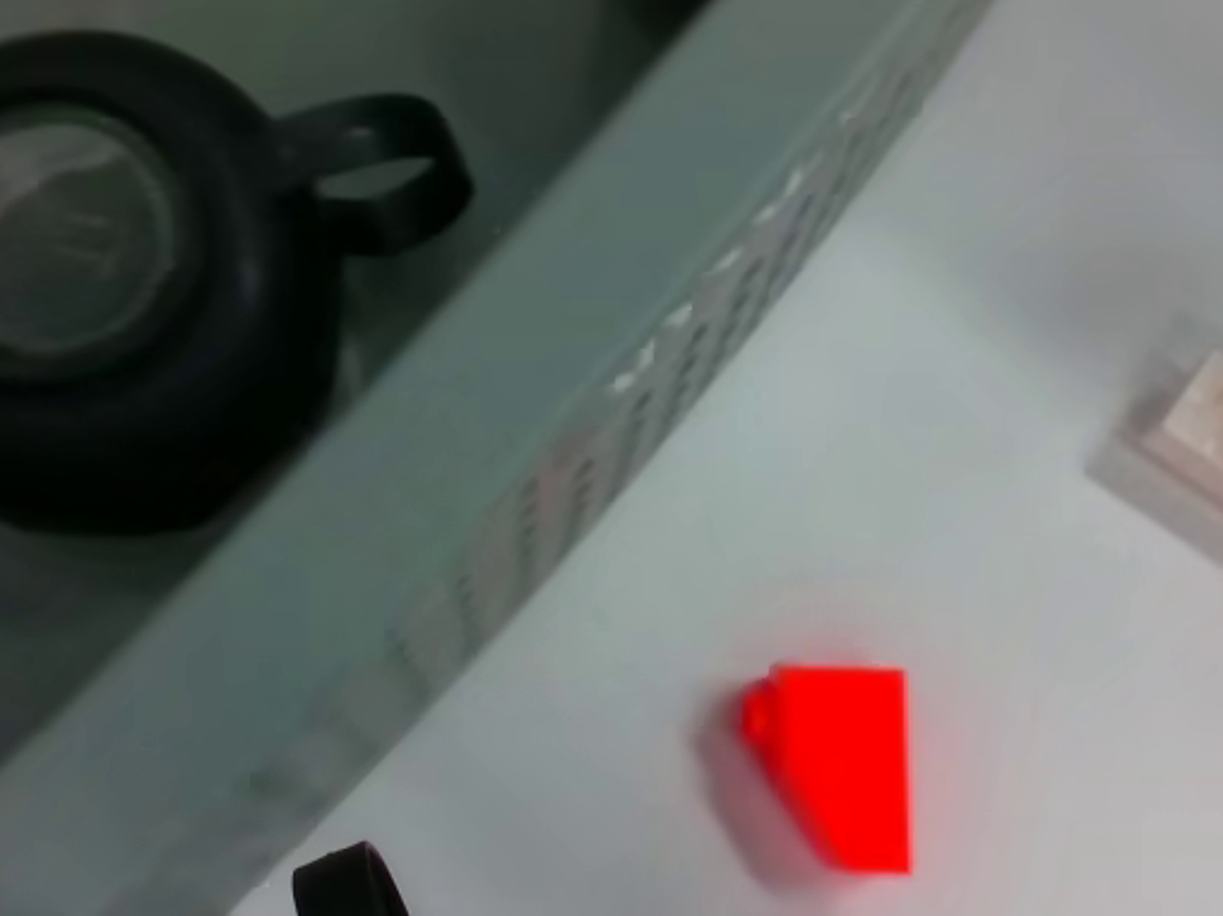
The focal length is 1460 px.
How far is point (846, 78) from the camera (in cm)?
9.0
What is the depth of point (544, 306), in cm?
8.7
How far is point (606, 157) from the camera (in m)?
0.088
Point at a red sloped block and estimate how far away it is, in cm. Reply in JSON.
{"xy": [827, 732], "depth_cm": 22.4}
